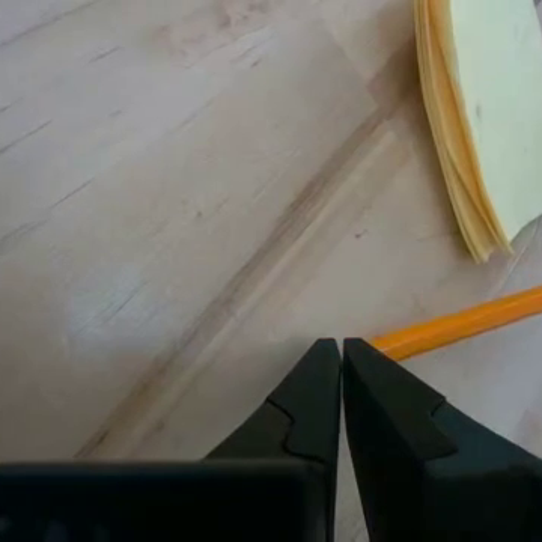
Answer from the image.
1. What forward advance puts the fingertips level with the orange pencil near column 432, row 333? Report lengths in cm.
1.5 cm
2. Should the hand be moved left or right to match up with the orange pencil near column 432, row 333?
right
